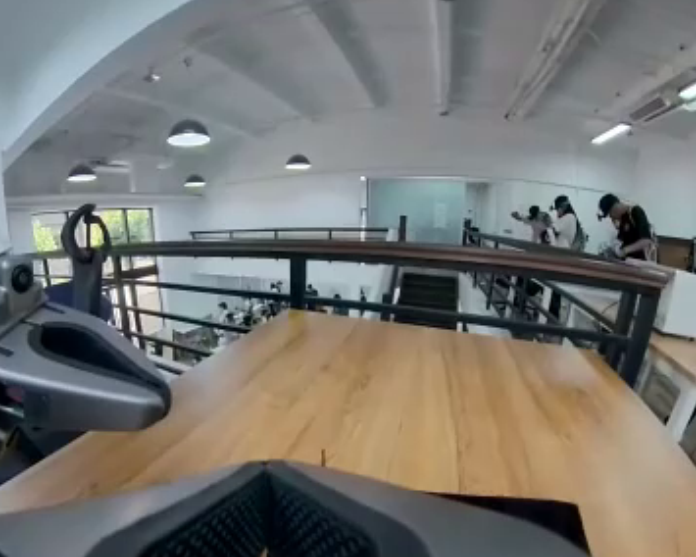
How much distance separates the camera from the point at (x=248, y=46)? Measured from the camera, the point at (x=248, y=46) is 330.7 centimetres away.
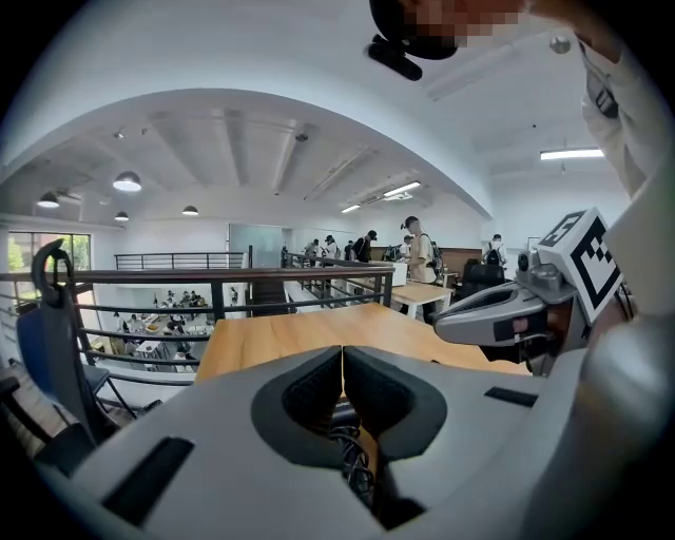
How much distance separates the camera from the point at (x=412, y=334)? Measured from the camera, the point at (x=412, y=334) is 65.6 centimetres away.
